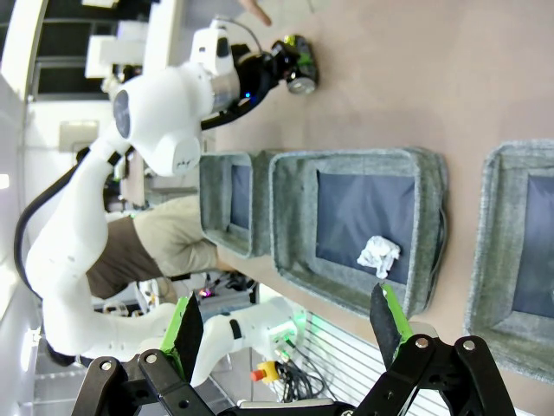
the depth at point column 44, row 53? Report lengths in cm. 411.7 cm
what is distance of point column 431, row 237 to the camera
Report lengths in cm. 35.7 cm
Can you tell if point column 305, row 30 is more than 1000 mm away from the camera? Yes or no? no
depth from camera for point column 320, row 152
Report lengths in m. 0.445 m
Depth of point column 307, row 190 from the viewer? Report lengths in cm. 58.1 cm
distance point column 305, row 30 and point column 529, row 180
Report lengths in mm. 496 mm
